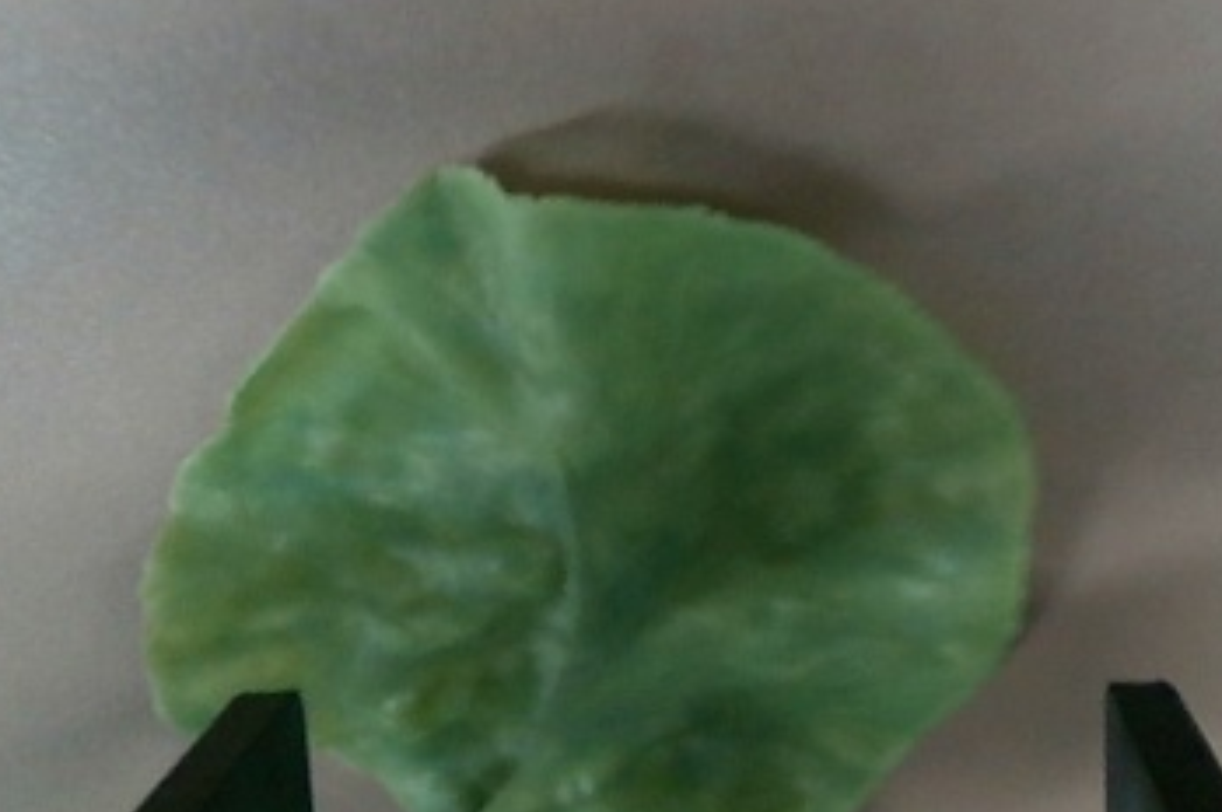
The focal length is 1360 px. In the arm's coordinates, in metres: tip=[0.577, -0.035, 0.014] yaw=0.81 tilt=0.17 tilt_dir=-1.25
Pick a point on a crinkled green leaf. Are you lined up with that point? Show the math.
Crinkled green leaf: pixel (618, 512)
Going straight down, the gripper lands at: (725, 635)
Error right in the picture ≈ -0.013 m
Error up in the picture ≈ 0.018 m
Picture right, in the arm's axes = (cos(yaw), sin(yaw)) = (cos(0.81), sin(0.81)) = (0.689, 0.724)
Picture up, in the arm's axes = (-sin(yaw), cos(yaw)) = (-0.724, 0.689)
Move = error right × picture right + error up × picture up = -0.013 × (0.689, 0.724) + 0.018 × (-0.724, 0.689) = (-0.022, 0.003) m
Goal = tip + move = (0.577, -0.035) + (-0.022, 0.003) = (0.555, -0.032) m
Length of the move = √((-0.022)² + 0.003²) = 0.022 m
Lined up (within 0.02 m)? 0.022 ≥ 0.02, so no
